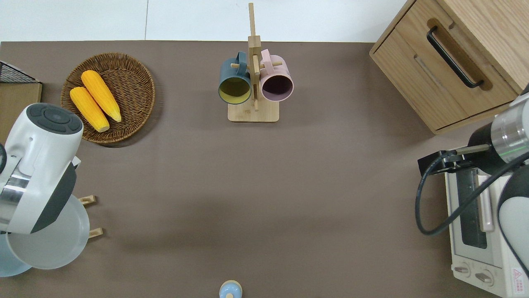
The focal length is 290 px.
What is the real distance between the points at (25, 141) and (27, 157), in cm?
2.6
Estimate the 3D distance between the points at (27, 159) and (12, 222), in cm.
7.8
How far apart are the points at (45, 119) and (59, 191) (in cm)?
9.9
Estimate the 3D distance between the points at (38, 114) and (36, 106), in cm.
2.0
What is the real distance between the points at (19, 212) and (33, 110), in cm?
13.6
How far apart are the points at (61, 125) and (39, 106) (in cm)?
4.2
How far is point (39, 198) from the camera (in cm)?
36.4
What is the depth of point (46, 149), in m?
0.382
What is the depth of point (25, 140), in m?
0.380
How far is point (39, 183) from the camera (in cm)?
36.8
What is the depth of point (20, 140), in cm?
38.7
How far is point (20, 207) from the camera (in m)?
0.352
